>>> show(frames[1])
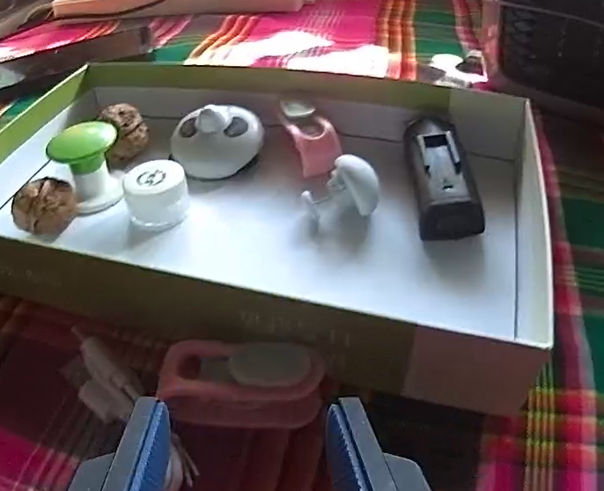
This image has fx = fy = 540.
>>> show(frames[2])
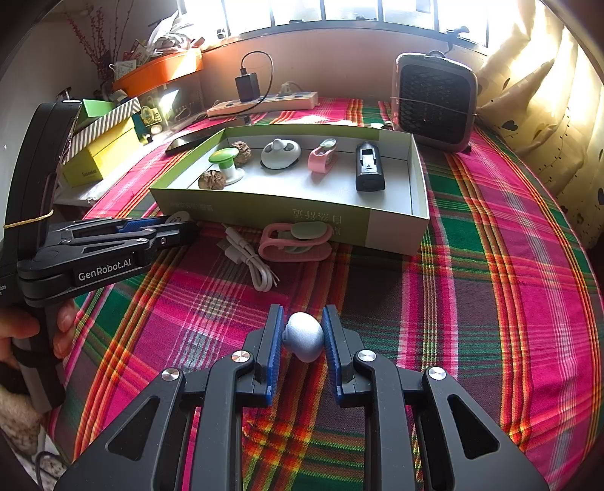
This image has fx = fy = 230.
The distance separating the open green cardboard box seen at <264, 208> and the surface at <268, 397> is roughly 125 mm.
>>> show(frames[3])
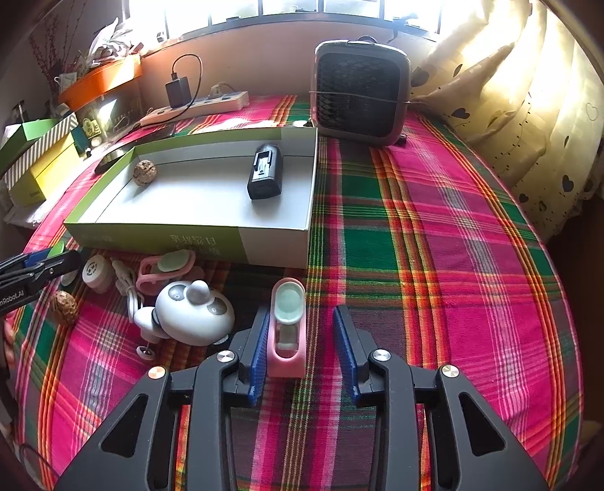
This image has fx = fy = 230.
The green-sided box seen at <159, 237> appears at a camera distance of 133 mm.
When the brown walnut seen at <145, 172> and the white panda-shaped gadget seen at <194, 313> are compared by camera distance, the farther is the brown walnut.
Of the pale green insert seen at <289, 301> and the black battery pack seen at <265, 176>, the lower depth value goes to the pale green insert.
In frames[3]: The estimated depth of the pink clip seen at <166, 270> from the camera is 122 mm.
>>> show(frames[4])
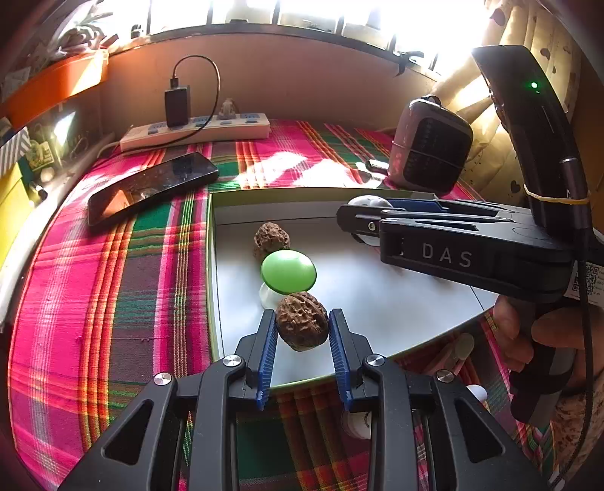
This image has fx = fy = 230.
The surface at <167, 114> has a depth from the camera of 273 mm.
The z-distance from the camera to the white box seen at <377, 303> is 170 mm.
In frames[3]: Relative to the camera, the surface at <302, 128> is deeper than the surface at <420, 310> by 81 mm.
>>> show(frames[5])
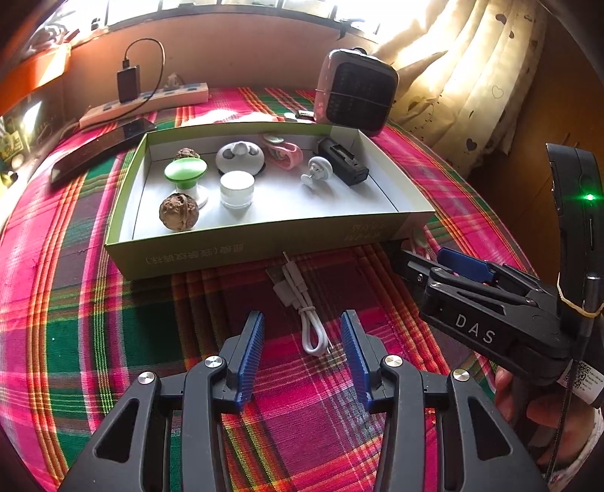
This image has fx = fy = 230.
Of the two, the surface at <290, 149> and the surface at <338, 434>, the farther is the surface at <290, 149>.
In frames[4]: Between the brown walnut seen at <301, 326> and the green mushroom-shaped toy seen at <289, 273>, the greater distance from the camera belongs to the green mushroom-shaped toy.
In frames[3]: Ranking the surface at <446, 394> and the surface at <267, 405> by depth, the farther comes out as the surface at <267, 405>.
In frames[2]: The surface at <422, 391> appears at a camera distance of 62 mm.
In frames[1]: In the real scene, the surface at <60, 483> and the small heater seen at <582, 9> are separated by 319 mm, point to point.
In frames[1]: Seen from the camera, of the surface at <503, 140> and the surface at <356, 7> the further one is the surface at <356, 7>.
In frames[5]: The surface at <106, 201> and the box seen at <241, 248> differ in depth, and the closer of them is the box seen at <241, 248>.
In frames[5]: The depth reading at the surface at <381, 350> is 85 mm.
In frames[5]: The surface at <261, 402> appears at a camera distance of 102 mm.
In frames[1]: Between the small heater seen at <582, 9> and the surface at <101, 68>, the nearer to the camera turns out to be the small heater seen at <582, 9>.
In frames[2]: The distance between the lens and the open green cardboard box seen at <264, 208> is 161 mm.
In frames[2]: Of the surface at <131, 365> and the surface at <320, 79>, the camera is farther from the surface at <320, 79>.
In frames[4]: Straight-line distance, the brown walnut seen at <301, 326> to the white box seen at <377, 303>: 88 mm.
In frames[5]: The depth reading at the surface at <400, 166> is 297 mm.
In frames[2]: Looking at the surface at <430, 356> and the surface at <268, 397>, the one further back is the surface at <430, 356>.
